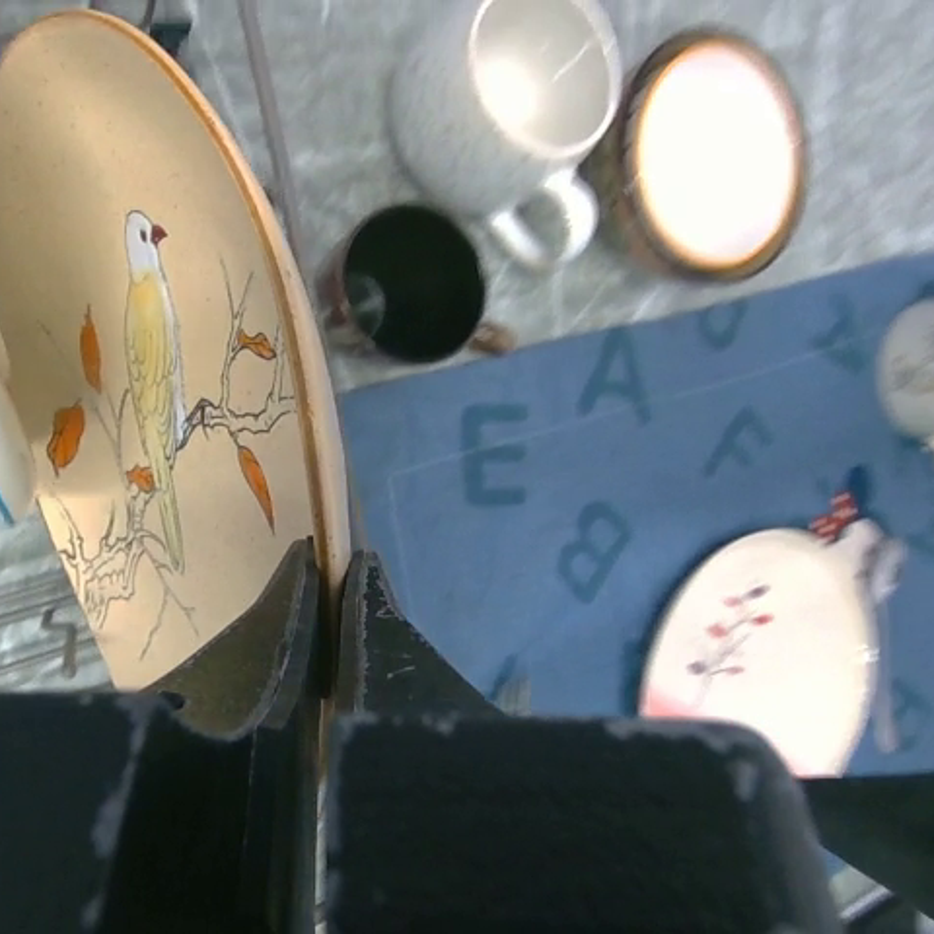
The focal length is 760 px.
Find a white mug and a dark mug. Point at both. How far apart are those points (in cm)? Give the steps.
White mug: at (506, 86), depth ≈ 36.8 cm
Dark mug: at (403, 290), depth ≈ 36.2 cm
Gap across the image ≈ 11.3 cm
Depth gap = 36.8 − 36.2 = 0.6 cm
Straight-line distance = √(gap across the image² + depth gap²) = √(11.3² + 0.6²) = 11.3 cm
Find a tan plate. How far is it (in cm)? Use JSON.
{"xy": [174, 394], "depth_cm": 19.1}
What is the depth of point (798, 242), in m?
0.51
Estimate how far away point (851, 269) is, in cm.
53.3
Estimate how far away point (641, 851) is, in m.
0.03
